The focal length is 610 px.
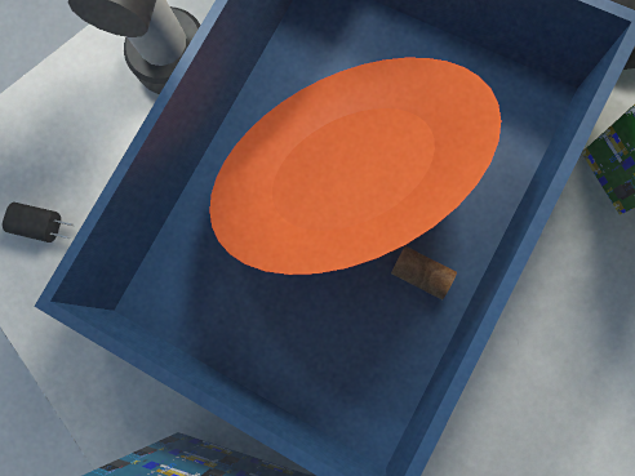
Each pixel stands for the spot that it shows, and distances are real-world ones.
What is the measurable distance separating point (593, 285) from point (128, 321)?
411 millimetres

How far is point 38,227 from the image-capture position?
0.560 metres

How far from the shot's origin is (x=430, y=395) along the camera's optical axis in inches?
18.94

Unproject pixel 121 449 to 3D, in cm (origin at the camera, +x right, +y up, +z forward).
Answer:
(-17.5, -19.0, 54.2)

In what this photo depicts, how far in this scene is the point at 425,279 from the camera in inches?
20.41

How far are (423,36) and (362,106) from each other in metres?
0.103

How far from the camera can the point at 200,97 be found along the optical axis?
51.6 cm

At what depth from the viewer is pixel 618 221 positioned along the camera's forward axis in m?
0.543

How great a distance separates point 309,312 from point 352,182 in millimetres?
132

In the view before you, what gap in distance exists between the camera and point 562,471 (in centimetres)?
51.1

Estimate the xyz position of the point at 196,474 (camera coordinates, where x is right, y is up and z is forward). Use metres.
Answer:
(-0.085, -0.167, 0.428)

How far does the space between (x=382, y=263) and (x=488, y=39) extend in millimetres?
228

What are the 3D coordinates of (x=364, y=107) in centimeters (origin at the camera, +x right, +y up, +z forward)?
(4.2, 11.7, 54.7)

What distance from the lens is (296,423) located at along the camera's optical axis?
500 millimetres

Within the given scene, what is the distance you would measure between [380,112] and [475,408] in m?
0.268

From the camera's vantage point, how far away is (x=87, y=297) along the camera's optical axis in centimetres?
49.9

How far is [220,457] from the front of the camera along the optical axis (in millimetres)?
495
